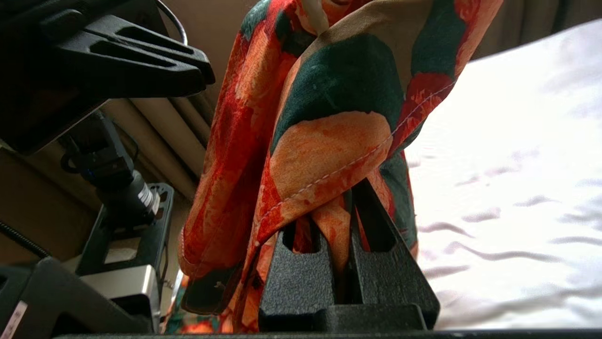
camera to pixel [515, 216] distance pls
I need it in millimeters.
401
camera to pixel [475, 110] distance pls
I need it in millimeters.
555
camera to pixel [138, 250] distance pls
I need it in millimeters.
564
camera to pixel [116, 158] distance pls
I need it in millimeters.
541
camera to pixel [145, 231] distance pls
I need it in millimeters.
599
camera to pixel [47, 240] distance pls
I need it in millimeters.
1422
